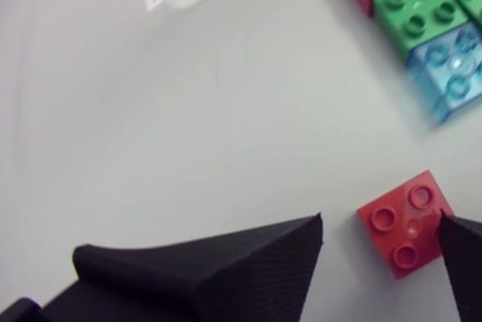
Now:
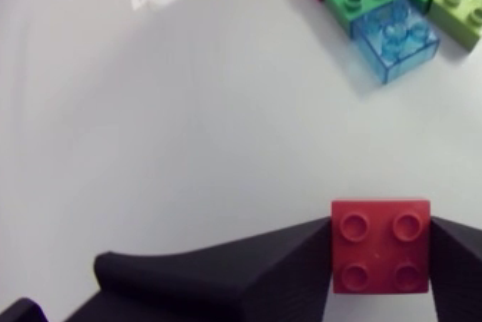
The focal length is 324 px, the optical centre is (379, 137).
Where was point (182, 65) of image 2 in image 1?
[205, 80]
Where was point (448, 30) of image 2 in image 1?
out of view
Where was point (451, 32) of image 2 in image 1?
out of view
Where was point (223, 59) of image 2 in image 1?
[254, 78]
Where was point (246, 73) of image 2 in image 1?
[282, 98]
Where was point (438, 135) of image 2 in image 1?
out of view
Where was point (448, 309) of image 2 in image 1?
on the gripper
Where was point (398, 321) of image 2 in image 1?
out of view
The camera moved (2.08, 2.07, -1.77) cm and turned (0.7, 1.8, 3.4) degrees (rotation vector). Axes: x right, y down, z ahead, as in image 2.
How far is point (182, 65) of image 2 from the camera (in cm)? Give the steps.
Same point in image 1: (205, 80)
Lens distortion: too large to triangulate
Estimated depth ≈ 16.2 cm
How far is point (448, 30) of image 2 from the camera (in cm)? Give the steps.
Same point in image 1: out of view, so can't triangulate
Estimated depth ≈ 16.4 cm
